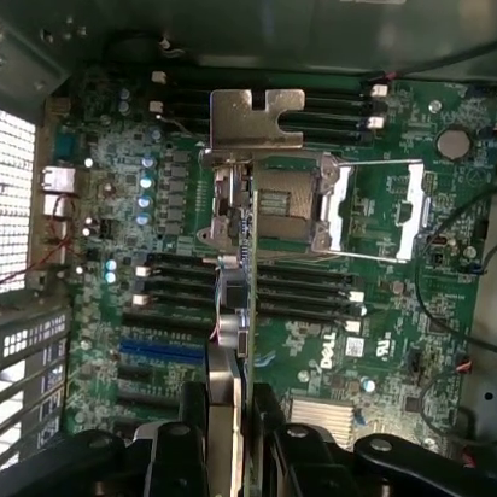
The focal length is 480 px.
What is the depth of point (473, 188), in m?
0.31
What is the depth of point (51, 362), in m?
0.34
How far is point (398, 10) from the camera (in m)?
0.23
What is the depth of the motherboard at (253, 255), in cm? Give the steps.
Actual size ≈ 28.1 cm
Opposite edges: (65, 247), (471, 266)
Size in the image = sqrt((471 - 65)^2 + (266 - 247)^2) = 406 px
Distance from the camera = focal length * actual size / size in the image = 480 * 28.1 / 406 = 33.2 cm
